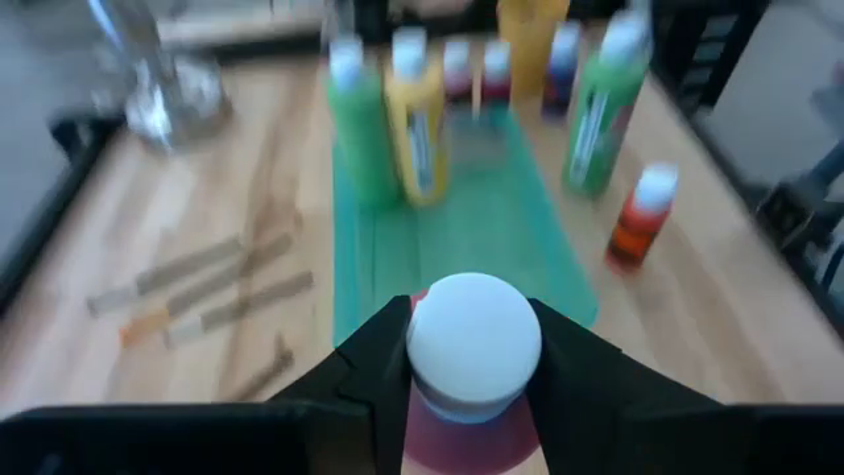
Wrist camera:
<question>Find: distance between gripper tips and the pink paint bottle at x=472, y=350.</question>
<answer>Approximately 2.5 centimetres.</answer>
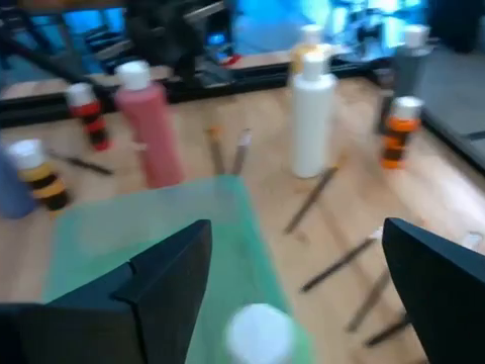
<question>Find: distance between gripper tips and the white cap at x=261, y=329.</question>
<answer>Approximately 5.6 centimetres.</answer>
